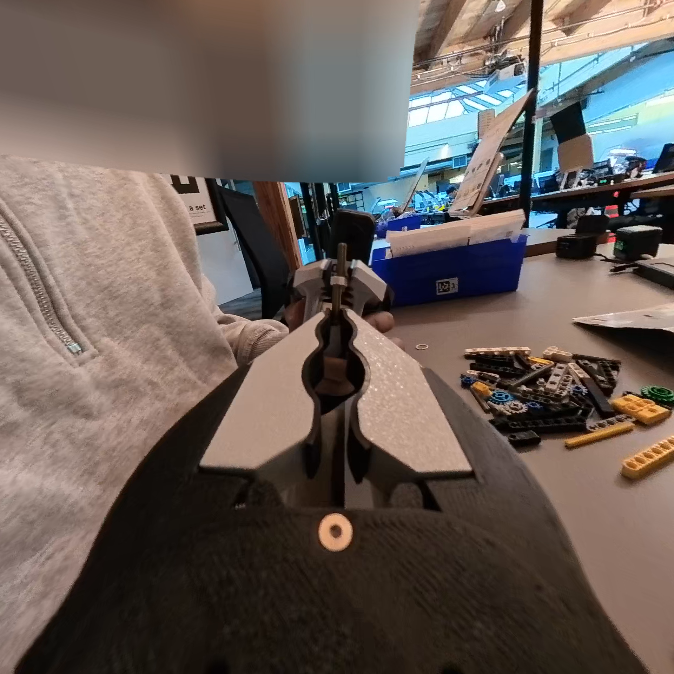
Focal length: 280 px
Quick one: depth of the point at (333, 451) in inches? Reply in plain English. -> Looks like 10.0 inches.
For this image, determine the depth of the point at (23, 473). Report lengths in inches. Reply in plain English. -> The depth is 4.6 inches.
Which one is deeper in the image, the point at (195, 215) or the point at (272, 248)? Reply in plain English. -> The point at (272, 248) is deeper.
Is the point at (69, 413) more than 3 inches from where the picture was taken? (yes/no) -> Yes
